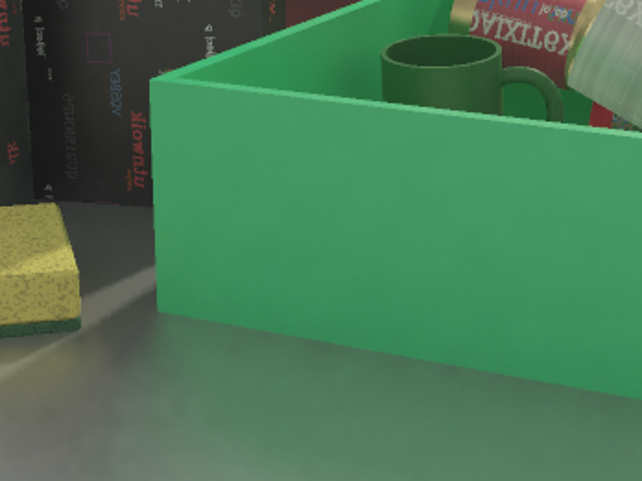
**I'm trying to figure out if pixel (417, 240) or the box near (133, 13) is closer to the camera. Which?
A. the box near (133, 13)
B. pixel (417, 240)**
B

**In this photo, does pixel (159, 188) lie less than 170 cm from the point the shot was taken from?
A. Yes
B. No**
A

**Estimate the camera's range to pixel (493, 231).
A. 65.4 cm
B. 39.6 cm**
A

